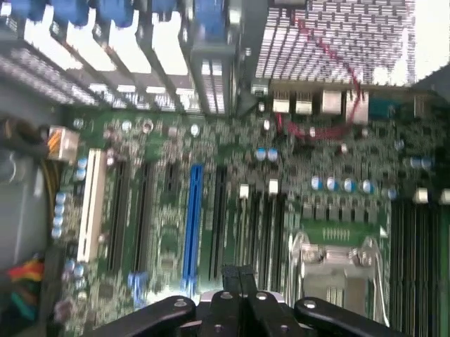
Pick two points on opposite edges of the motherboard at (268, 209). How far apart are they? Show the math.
Real size ~ 27.4 cm
Endpoints: (55, 217), (392, 205)
Size in the image = sqrt((392 - 55)**2 + (217 - 205)**2) = 337 px
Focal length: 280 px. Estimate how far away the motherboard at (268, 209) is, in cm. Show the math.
Depth = focal length * real size / size in the image = 280 * 27.4 / 337 = 22.8 cm
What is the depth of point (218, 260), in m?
0.221
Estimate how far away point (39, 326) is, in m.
0.192
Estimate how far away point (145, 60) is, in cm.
14.5
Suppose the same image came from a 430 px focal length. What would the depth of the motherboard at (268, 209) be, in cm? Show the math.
Depth = focal length * real size / size in the image = 430 * 27.4 / 337 = 35.0 cm
